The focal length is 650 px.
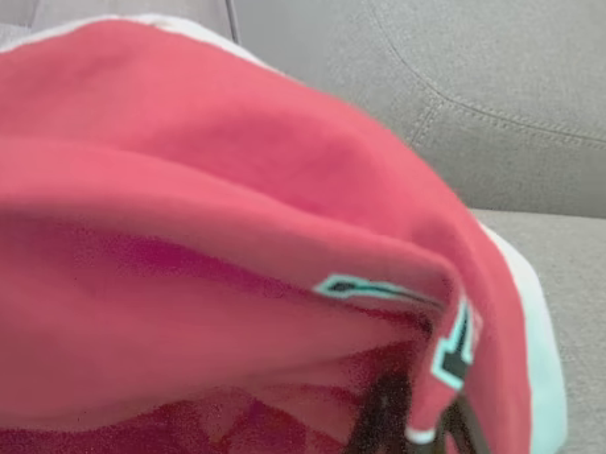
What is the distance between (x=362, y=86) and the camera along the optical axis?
1.665 ft

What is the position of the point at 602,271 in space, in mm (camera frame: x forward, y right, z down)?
(320, 153, 22)

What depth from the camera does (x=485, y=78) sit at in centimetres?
48.9

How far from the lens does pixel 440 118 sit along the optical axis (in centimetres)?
46.3

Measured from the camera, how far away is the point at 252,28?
2.742 ft

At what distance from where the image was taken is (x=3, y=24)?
1.043m

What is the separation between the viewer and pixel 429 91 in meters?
0.470

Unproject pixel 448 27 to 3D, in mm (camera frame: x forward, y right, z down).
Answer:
(534, 117, -159)

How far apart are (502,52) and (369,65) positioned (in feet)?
0.357

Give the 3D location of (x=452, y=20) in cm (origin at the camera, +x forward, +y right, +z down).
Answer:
(54.1, 12.2, -16.7)

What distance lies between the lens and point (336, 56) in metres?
0.555

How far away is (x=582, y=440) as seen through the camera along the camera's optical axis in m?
0.223

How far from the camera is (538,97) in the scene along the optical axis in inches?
19.36
